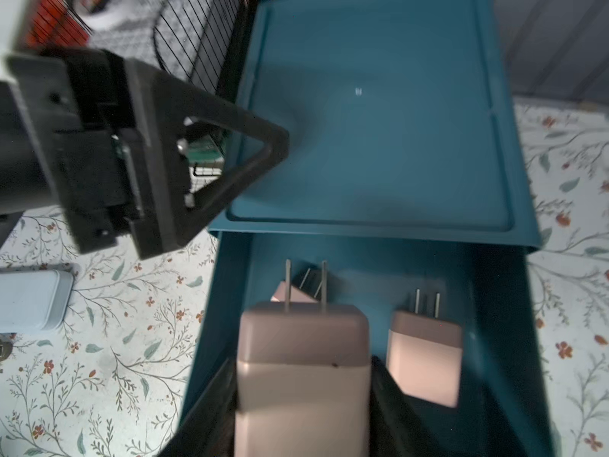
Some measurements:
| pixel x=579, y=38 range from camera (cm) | 31.4 |
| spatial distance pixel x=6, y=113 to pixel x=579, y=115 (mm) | 596 |
